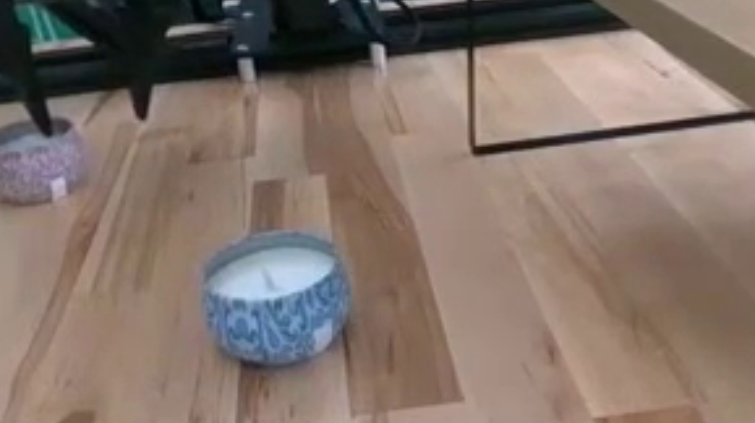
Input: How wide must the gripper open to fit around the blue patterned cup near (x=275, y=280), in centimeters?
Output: For the blue patterned cup near (x=275, y=280), the width is 5.9 centimeters.
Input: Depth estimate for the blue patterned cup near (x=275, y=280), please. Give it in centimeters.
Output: The range from the camera to the blue patterned cup near (x=275, y=280) is 35.6 centimeters.
